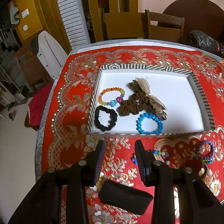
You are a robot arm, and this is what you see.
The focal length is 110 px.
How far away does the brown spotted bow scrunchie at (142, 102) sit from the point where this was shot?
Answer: ~25.8 centimeters
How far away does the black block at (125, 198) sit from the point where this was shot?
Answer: ~15.4 centimeters
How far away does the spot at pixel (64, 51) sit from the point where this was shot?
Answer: ~78.8 centimeters
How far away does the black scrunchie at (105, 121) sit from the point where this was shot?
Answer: ~26.6 centimeters
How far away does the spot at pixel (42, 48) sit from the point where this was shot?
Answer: ~60.9 centimeters
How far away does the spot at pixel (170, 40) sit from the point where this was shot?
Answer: ~72.6 centimeters
